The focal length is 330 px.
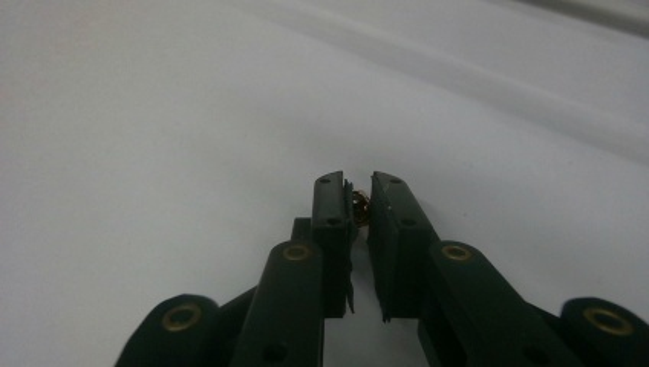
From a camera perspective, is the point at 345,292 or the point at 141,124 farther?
the point at 141,124

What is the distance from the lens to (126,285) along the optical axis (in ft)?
0.383

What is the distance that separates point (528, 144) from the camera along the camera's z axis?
133mm

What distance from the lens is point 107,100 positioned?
149mm

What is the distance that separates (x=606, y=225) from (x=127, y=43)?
220 mm

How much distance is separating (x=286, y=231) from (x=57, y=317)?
83 mm

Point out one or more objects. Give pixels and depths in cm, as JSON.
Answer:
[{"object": "small bead", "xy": [360, 205], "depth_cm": 10.3}]

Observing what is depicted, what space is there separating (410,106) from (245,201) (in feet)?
0.261

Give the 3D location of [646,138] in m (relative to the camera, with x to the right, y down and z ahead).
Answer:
(0.128, -0.018, 0.132)

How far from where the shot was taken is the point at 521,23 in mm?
159

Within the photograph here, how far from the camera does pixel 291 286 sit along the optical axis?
61 mm

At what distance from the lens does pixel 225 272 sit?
11.7 cm

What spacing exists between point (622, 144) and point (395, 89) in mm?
92

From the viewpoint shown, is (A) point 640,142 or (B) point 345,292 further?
(A) point 640,142

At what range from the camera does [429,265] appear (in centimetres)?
7.0

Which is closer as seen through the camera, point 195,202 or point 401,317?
point 401,317

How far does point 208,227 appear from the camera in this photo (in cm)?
12.4

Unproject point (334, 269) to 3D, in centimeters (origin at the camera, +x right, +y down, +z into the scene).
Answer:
(0.2, 2.0, 7.7)
